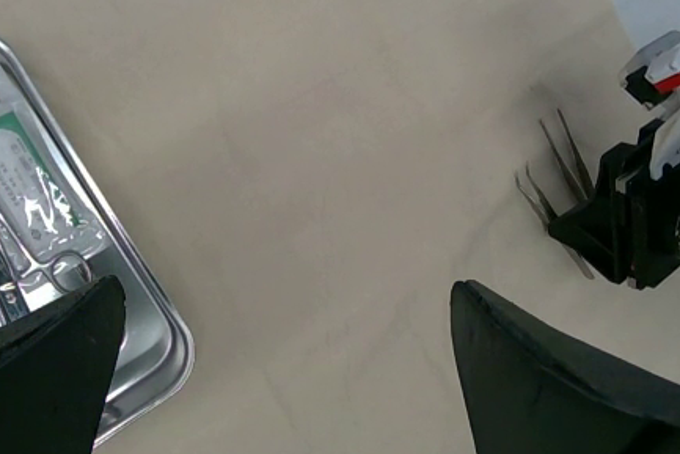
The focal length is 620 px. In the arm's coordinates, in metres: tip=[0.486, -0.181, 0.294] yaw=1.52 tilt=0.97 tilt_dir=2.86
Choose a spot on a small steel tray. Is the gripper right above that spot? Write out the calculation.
Small steel tray: at (157, 351)
Spot straight below the gripper: (176, 265)
Gap right in the picture ≈ -0.012 m
Gap up in the picture ≈ -0.054 m
Picture right, in the arm's axes = (cos(yaw), sin(yaw)) = (cos(1.52), sin(1.52)) = (0.051, 0.999)
Picture up, in the arm's axes = (-sin(yaw), cos(yaw)) = (-0.999, 0.051)
Move = gap right * picture right + gap up * picture up = -0.012 * (0.051, 0.999) + (-0.054) * (-0.999, 0.051) = (0.053, -0.015) m
Goal = tip + move = (0.486, -0.181) + (0.053, -0.015) = (0.539, -0.196) m
Distance to move = sqrt(0.053^2 + (-0.015)^2) = 0.055 m
Lined up (within 0.02 m)? 0.055 >= 0.02, so no
